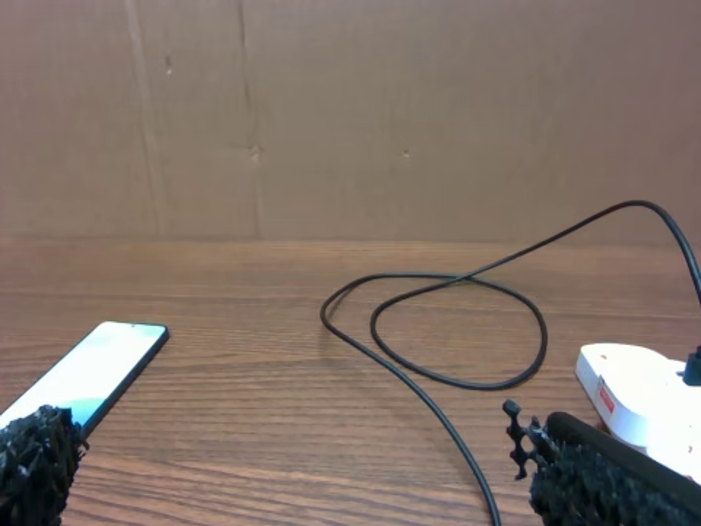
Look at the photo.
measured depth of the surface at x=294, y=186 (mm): 609
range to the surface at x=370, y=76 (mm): 549
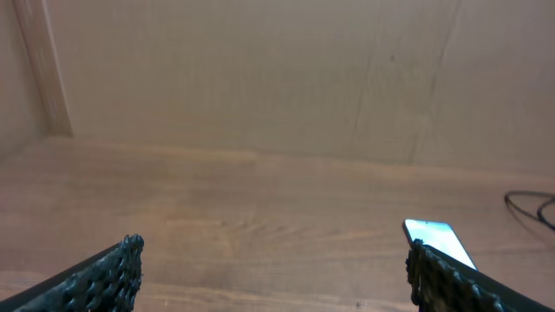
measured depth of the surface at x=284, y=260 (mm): 385
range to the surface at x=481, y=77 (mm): 579
